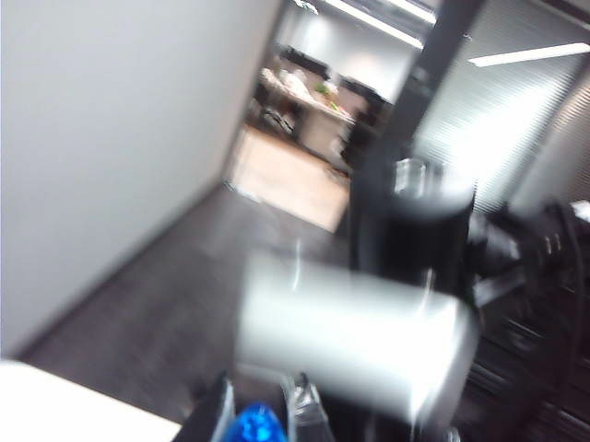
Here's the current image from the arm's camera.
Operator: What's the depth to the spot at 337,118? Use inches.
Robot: About 131.5 inches.
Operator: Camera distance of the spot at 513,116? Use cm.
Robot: About 208.4 centimeters.
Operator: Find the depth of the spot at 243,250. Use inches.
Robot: About 108.4 inches.
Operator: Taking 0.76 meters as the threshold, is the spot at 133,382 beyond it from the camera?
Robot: Yes.
